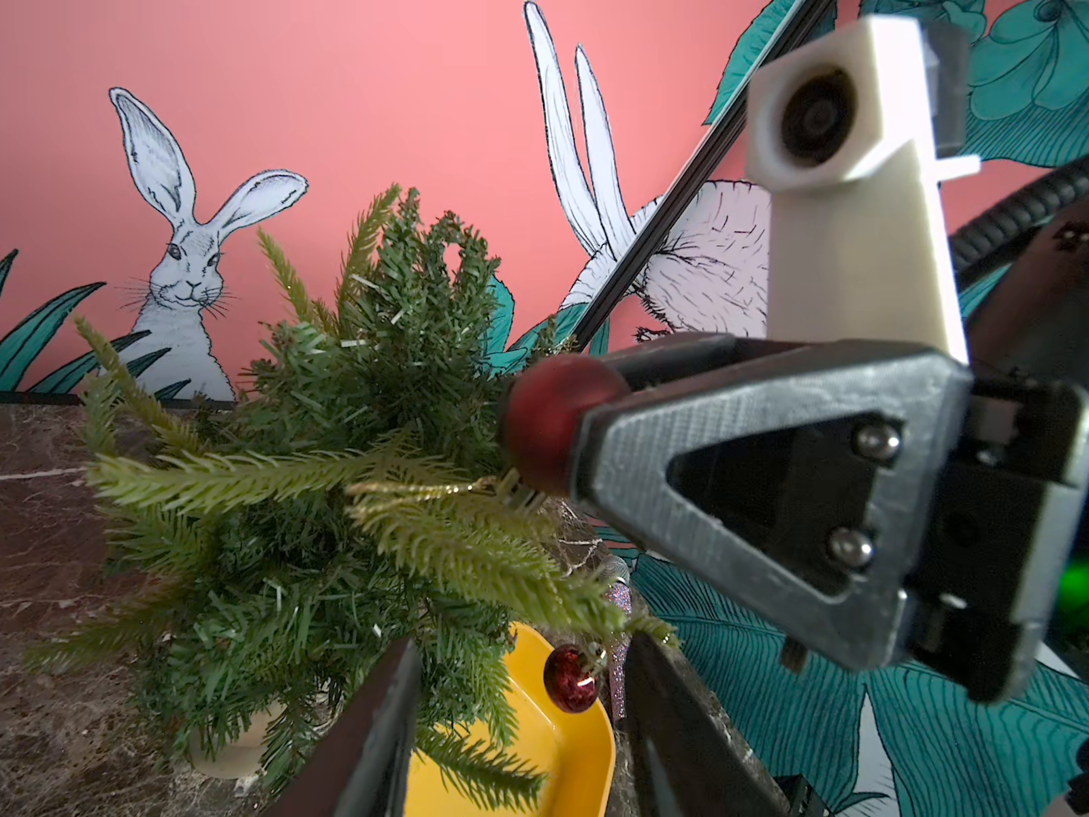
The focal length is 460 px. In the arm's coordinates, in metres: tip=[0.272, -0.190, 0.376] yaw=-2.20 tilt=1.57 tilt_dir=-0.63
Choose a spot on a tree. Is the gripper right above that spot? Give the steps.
Tree: pixel (314, 424)
Spot straight below the gripper: (519, 655)
Gap right in the image ≈ -0.069 m
Gap up in the image ≈ 0.103 m
Image right, in the arm's axes = (cos(yaw), sin(yaw)) = (cos(-2.20), sin(-2.20)) = (-0.589, -0.808)
Image up, in the arm's axes = (-sin(yaw), cos(yaw)) = (0.808, -0.589)
Move = gap right * image right + gap up * image up = -0.069 * (-0.589, -0.808) + 0.103 * (0.808, -0.589) = (0.124, -0.005) m
Goal = tip + move = (0.272, -0.190) + (0.124, -0.005) = (0.396, -0.195) m
Length of the move = sqrt(0.124^2 + (-0.005)^2) = 0.124 m
Lined up (within 0.02 m)? 0.124 >= 0.02, so no
